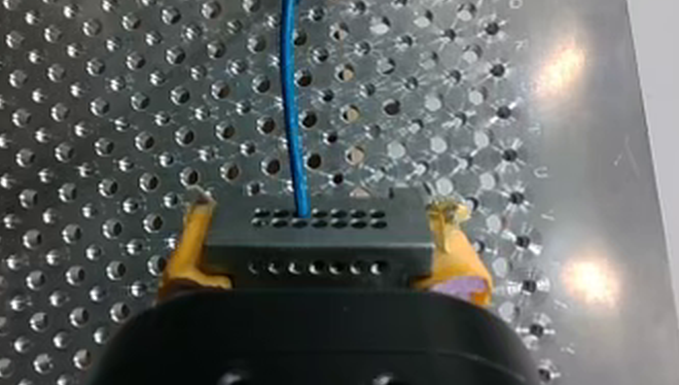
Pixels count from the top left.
Prompt: Along the viewing direction, how far away is point (599, 233)? Answer in a sentence.
Response: That's 28.5 cm.

Prompt: Find the distance between the black connector at (313, 241) and the camera. Answer in a sentence.
Response: Its depth is about 11.4 cm.

Prompt: I want to know how far the black connector at (313, 241) is from point (381, 60). Answer in a sentence.
Response: My estimate is 19.6 cm.

Prompt: Which is the more faraway one, point (564, 173) or point (221, 303)? Answer in a sentence.
Response: Point (564, 173) is further.

Prompt: Distance from point (159, 336) to point (221, 303)? Tell me briefly.
Response: Close to 0.9 cm.

Prompt: So is point (412, 145) further from the camera than 10 cm, would you say?
Response: yes

Prompt: From the camera's point of view, which is nearer: point (381, 60) or point (159, 336)? Answer in a sentence.
Response: It's point (159, 336).

Prompt: Judging from the image, how far is point (564, 173) from point (412, 145)? Tell me briefly.
Response: 7.0 cm or so.

